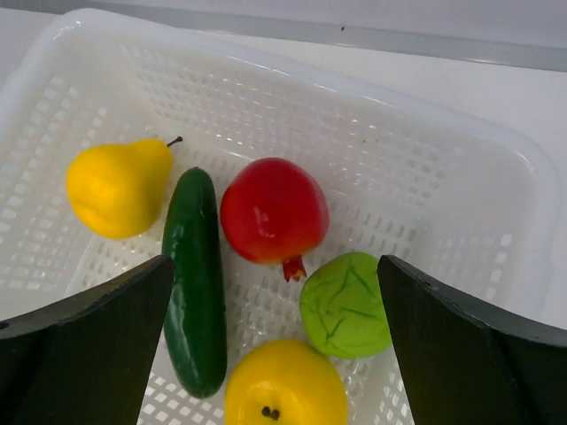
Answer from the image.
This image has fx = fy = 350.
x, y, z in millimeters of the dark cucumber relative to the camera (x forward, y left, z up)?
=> (232, 58, -72)
